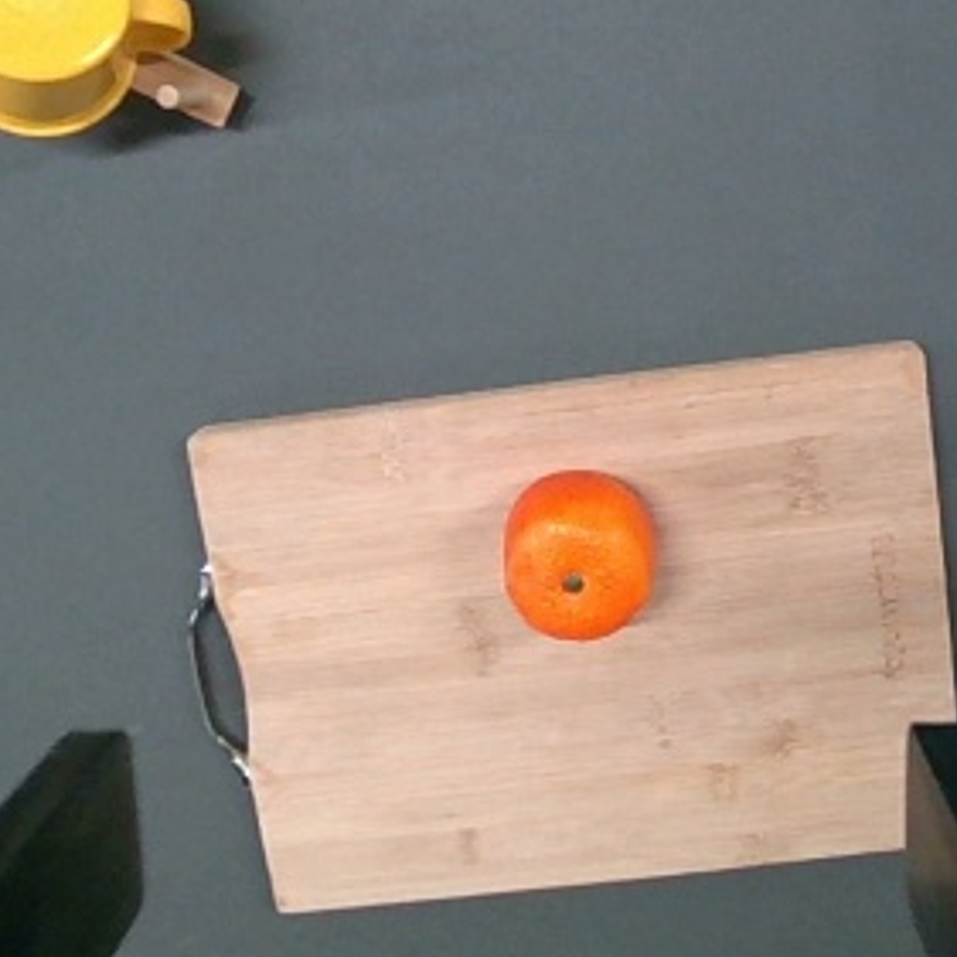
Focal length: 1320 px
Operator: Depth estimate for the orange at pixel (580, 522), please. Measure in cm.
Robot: 53.8
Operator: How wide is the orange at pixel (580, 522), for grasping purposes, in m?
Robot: 0.060
